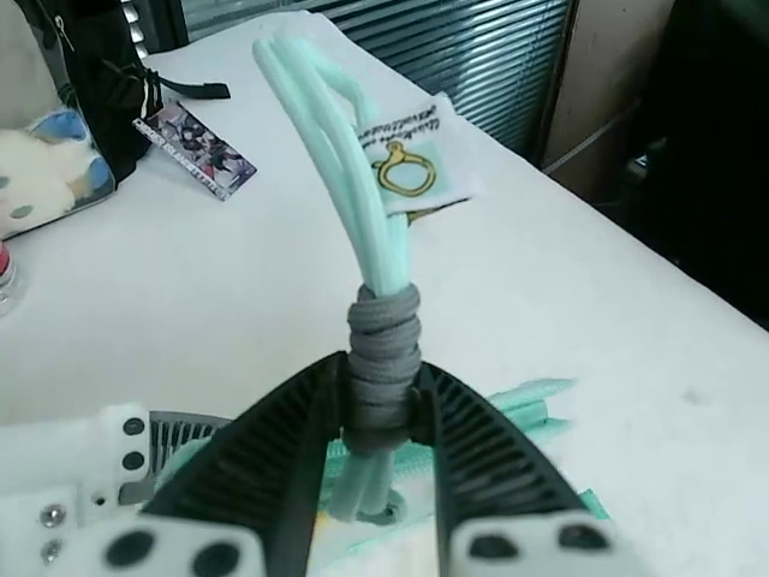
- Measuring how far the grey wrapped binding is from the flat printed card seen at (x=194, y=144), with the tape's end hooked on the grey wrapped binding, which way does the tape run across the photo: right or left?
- left
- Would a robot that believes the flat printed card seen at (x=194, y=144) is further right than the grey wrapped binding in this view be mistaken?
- yes
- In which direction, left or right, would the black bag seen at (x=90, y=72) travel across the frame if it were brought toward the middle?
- right
